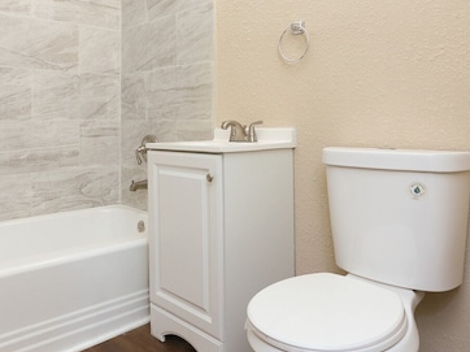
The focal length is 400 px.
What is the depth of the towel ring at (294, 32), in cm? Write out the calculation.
Opposite edges: (294, 22), (294, 64)
Physical size ~ 17.4 cm
Size in the image = 64 - 22 = 42 px
Distance from the camera = focal length * physical size / size in the image = 400 * 17.4 / 42 = 165.7 cm
